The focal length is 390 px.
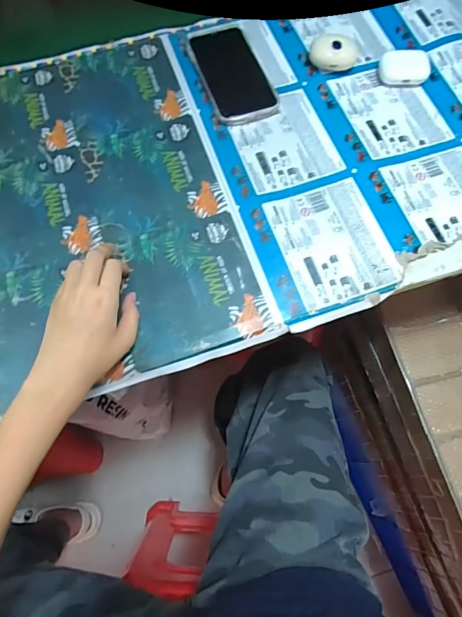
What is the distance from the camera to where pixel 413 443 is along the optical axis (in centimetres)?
55.4

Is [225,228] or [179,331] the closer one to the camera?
[179,331]

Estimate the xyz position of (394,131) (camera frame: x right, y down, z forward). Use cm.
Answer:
(19.3, -21.0, 46.1)

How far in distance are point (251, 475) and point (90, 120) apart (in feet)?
1.697

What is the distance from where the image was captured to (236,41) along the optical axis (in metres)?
0.507

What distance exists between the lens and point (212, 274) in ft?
1.323

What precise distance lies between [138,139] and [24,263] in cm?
19.8

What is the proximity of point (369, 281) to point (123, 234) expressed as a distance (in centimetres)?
26.3

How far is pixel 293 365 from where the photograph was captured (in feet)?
2.086

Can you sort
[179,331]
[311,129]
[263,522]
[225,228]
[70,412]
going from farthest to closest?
1. [263,522]
2. [311,129]
3. [225,228]
4. [179,331]
5. [70,412]

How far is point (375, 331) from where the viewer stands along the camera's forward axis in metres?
0.592

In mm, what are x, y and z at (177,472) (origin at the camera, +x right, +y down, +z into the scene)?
(-138, 425, 1009)

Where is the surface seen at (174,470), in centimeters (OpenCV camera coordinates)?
(-14.6, 42.1, 101.2)

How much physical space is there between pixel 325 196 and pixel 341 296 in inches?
4.71

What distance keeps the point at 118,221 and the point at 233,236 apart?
12.8 centimetres

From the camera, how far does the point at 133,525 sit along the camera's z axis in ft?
3.216

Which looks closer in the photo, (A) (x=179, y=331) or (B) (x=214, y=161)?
(A) (x=179, y=331)

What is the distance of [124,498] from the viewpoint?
3.259 ft

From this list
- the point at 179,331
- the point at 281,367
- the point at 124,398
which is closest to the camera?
the point at 179,331

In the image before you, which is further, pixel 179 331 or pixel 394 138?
pixel 394 138

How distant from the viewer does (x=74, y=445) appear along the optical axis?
98.5 centimetres

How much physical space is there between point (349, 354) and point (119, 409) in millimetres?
475

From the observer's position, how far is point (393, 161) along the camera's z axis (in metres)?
0.443
